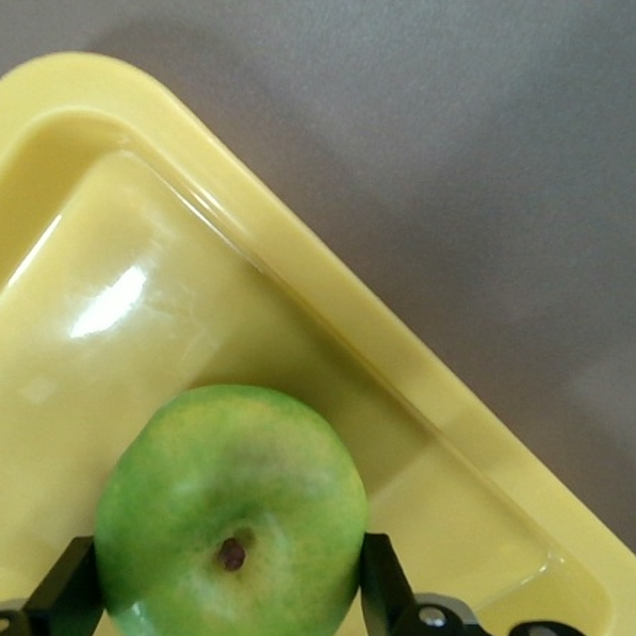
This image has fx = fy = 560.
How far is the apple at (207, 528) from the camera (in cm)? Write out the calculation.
Actual size: about 6.7 cm
Opposite edges: (96, 511), (359, 551)
Size in the image = sqrt((359 - 96)^2 + (551 - 511)^2) = 266 px
Distance = focal length * actual size / size in the image = 560 * 6.7 / 266 = 14.1 cm
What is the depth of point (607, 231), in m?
0.161
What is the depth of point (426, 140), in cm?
15.8
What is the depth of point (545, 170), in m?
0.157
